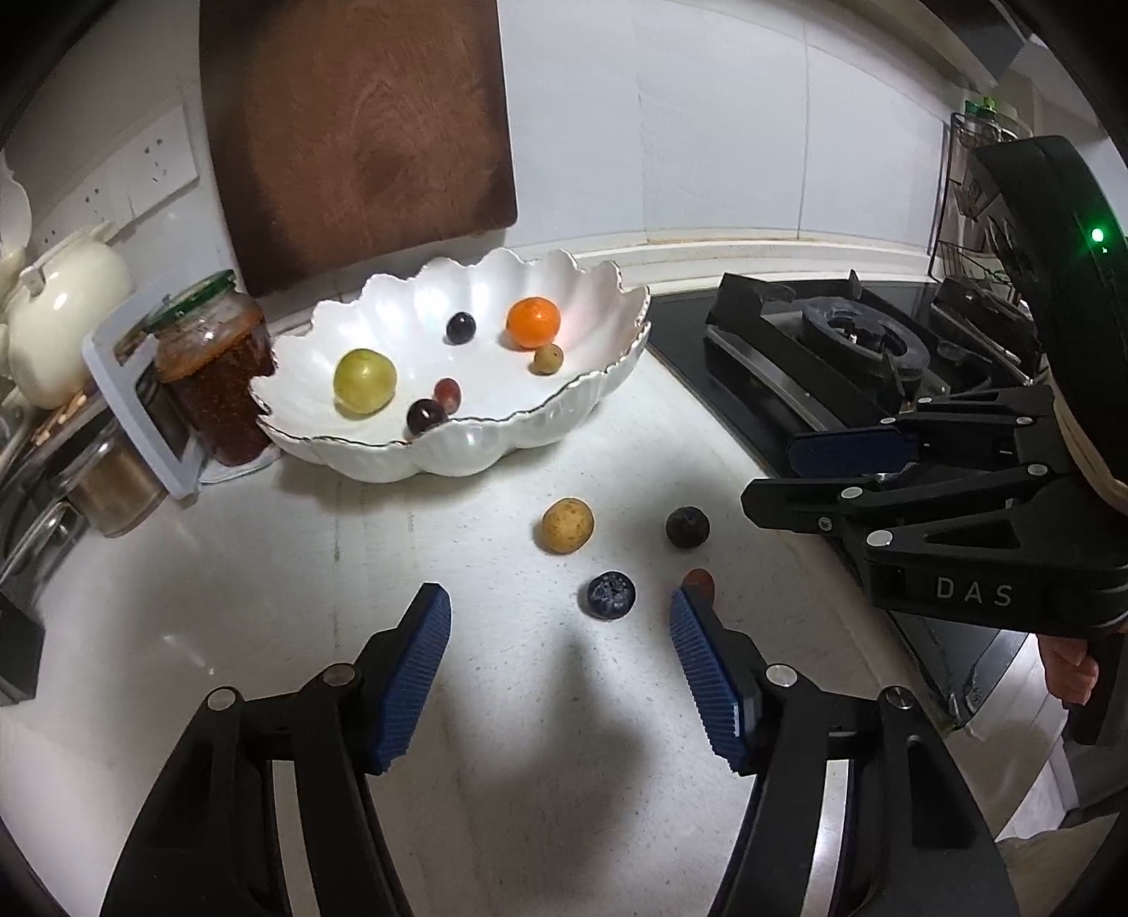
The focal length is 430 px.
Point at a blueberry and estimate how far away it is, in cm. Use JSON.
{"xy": [608, 593], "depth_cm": 18.5}
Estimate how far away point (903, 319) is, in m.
0.302
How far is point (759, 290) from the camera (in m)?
0.304
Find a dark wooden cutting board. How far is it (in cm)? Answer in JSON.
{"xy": [326, 173], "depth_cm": 26.3}
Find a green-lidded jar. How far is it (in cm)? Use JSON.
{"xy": [213, 336], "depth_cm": 22.3}
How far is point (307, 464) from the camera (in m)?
0.284
